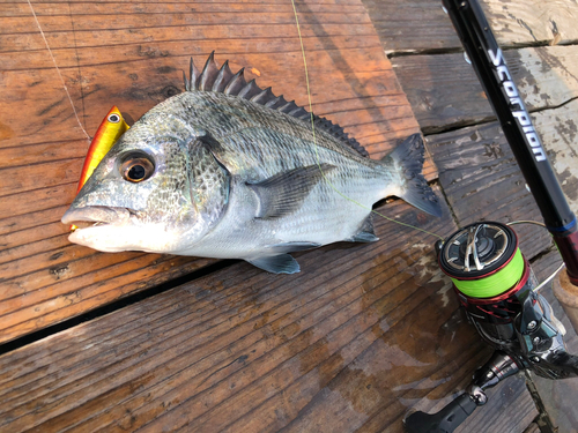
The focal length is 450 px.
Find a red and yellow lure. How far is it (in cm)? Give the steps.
Position in the image: (102, 144)
Edge pixels: (71, 229), (119, 111)
Size in pixels = √((119 - 71)² + (229 - 111)²) = 127 px
Physical size ≈ 6.7 cm
Depth = focal length × physical size / size in pixels = 450 × 6.7 / 127 = 23.7 cm
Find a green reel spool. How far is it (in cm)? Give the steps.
Position in the image: (482, 260)
Edge pixels: (439, 258), (524, 261)
Size in pixels = √((524 - 439)² + (261 - 258)²) = 85 px
Physical size ≈ 4.9 cm
Depth = focal length × physical size / size in pixels = 450 × 4.9 / 85 = 25.9 cm
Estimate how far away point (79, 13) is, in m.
0.26
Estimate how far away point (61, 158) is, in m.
0.24
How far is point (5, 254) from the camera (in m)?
0.22
